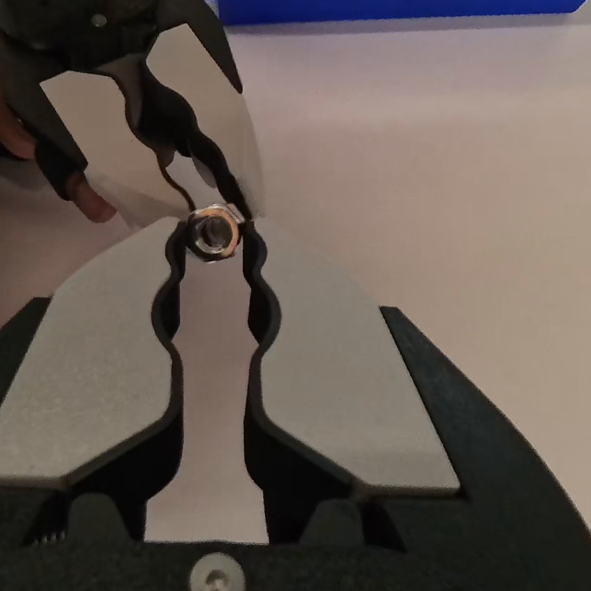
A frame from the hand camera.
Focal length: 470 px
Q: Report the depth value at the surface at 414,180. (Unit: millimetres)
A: Approx. 309 mm.
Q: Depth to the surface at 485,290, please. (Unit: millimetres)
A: Approx. 293 mm.
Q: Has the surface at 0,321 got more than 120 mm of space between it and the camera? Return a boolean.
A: True
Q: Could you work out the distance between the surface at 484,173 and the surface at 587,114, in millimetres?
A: Approx. 89 mm.
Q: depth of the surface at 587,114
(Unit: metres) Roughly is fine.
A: Approx. 0.34 m.
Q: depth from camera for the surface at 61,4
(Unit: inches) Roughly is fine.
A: Approx. 6 in.
